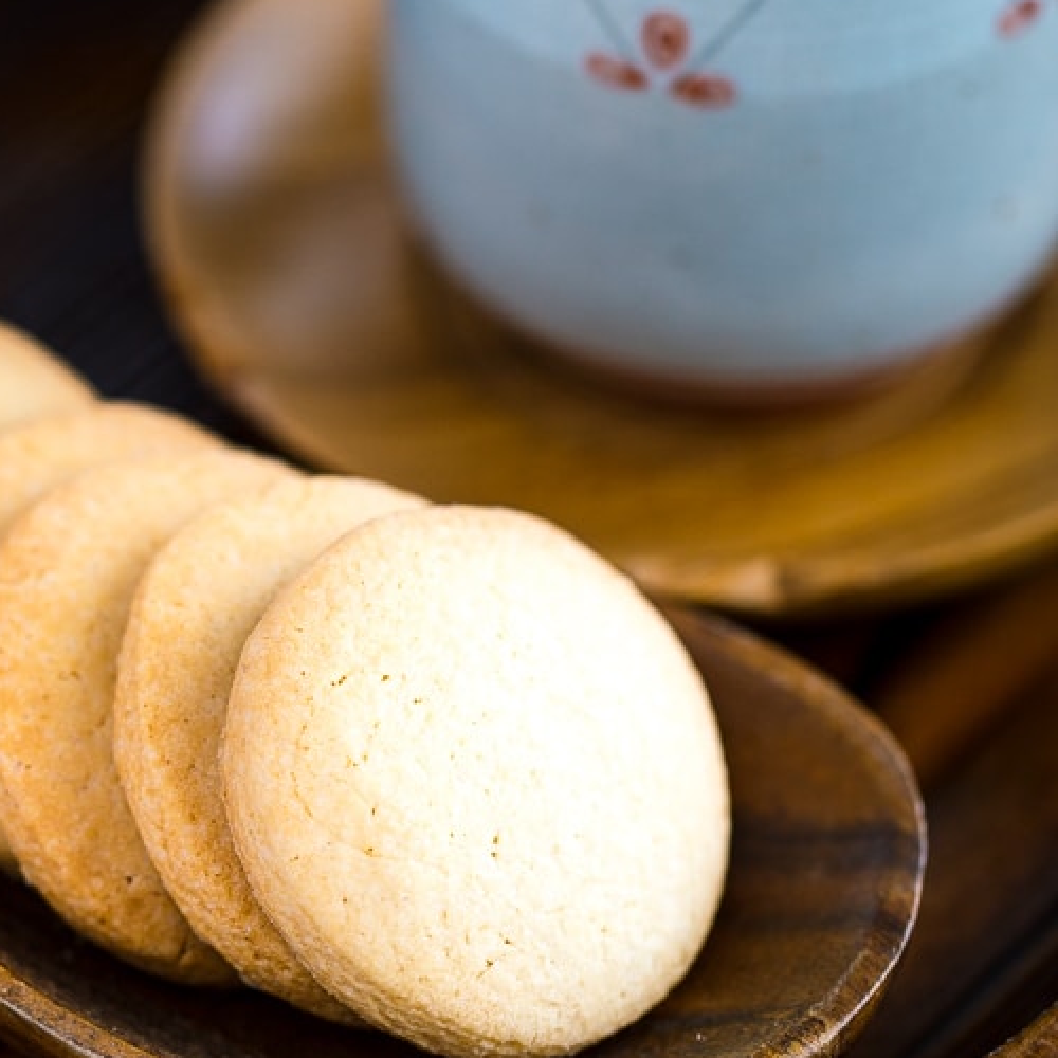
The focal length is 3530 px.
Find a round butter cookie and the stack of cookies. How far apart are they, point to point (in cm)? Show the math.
Round butter cookie: at (477, 783), depth: about 32.6 cm
Stack of cookies: at (206, 682), depth: about 33.4 cm
Offset across the image: about 2.7 cm
Depth offset = 33.4 - 32.6 = 0.8 cm
Total distance = sqrt(offset across the image^2 + depth offset^2) = sqrt(2.7^2 + 0.8^2) = 2.8 cm
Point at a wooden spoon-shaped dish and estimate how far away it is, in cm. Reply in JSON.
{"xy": [261, 1046], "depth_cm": 33.6}
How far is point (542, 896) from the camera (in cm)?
32.6
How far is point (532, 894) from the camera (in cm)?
32.6
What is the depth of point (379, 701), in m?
0.325
